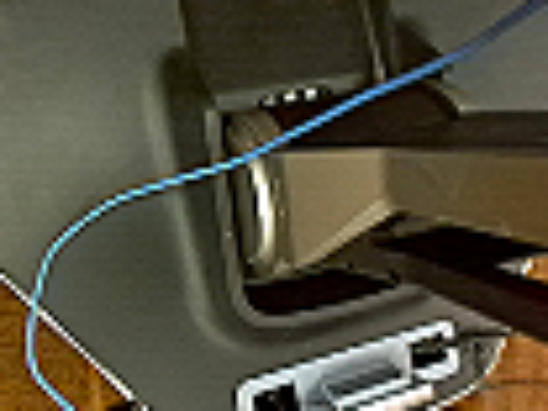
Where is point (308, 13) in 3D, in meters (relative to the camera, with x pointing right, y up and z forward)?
(0.029, 0.172, 0.438)

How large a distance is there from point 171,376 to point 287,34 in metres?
0.31

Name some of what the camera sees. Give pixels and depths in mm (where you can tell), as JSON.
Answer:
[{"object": "blue cable", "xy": [165, 187]}, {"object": "grey robot panel", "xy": [60, 165], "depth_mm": 336}]

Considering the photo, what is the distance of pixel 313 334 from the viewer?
0.41m

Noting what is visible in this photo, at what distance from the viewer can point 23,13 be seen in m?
0.33

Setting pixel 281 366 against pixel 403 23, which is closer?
pixel 281 366

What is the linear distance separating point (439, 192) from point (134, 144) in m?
0.23

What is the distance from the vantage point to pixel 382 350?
0.44 m

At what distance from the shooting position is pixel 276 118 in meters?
0.32

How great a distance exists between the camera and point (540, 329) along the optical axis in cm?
18.7

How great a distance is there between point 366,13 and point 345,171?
0.27m

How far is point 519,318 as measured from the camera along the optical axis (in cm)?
19.3

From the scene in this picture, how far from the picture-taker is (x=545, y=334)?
18.5 cm

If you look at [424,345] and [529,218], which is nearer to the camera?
[529,218]

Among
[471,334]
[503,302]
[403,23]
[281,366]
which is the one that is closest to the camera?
[503,302]

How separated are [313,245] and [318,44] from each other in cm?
23.1

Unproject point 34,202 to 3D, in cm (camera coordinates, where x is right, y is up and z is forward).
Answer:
(-17.6, 0.2, 33.0)

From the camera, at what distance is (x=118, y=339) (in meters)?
0.35
